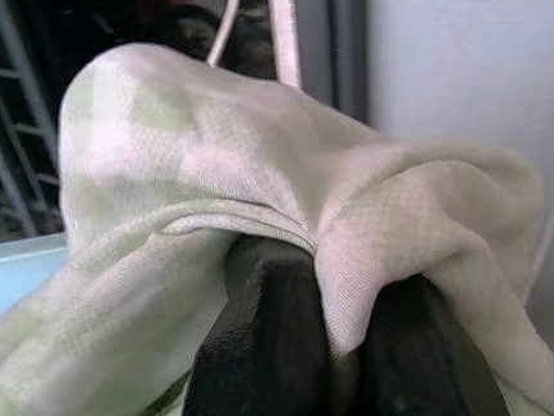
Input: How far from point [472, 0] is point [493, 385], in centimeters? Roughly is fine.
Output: 61 centimeters
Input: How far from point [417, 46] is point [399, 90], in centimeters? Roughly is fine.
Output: 6 centimeters
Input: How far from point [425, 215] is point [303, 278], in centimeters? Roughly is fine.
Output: 2 centimeters
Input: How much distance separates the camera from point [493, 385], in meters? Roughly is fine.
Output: 0.06 meters
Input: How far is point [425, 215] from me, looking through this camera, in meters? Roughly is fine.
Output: 0.07 meters
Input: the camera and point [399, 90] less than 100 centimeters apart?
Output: yes
